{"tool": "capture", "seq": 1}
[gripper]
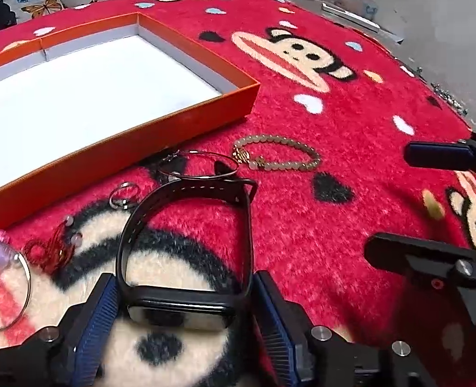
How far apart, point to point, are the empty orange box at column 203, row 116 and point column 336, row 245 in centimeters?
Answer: Just about 12.4 cm.
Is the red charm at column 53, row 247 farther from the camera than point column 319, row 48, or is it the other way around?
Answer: That's point column 319, row 48.
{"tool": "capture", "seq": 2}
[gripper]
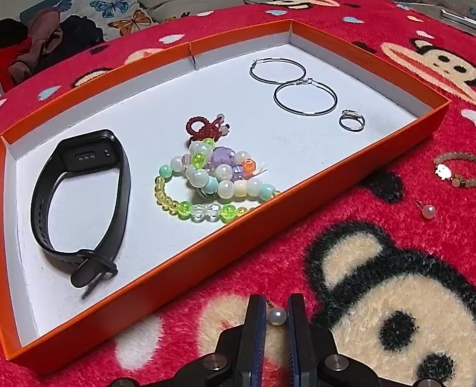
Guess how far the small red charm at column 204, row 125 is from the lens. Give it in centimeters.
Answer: Maybe 22.0 cm.
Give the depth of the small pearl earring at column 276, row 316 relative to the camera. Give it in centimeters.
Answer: 13.1 cm.
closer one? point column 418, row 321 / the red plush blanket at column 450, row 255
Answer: Closer: point column 418, row 321
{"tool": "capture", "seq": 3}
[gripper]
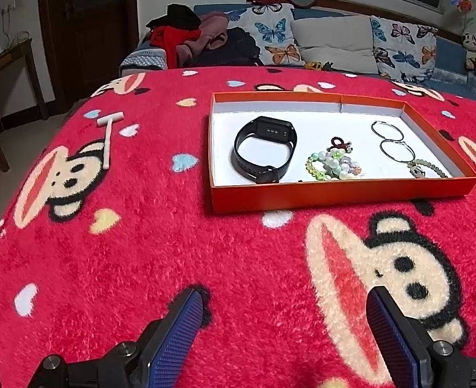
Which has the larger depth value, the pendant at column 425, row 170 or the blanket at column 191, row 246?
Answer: The pendant, it's more distant.
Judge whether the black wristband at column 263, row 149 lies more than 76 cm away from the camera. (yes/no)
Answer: No.
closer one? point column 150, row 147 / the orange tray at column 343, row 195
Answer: It looks like the orange tray at column 343, row 195 is nearer.
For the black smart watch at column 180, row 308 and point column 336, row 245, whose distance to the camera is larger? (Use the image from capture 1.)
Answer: The more distant is point column 336, row 245.
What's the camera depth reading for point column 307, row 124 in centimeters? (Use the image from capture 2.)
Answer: 22.4 cm, roughly.
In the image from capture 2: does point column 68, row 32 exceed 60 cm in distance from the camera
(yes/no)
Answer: Yes.
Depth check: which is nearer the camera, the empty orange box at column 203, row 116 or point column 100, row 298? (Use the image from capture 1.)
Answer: The closer one is point column 100, row 298.
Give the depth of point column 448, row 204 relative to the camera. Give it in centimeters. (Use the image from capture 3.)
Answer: 27.6 cm, roughly.
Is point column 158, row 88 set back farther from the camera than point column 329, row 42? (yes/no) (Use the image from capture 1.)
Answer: No.
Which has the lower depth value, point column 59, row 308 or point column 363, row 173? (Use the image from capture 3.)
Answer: It's point column 59, row 308.
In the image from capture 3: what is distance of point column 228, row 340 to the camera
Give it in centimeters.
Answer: I'd say 18.2 cm.
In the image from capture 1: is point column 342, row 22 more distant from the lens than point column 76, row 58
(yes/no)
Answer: Yes.
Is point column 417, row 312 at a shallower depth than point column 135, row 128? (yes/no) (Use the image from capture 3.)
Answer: Yes.
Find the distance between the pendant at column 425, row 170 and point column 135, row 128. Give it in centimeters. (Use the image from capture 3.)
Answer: Straight line: 42.4 cm.
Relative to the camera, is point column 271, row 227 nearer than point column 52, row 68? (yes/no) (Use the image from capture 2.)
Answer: Yes.
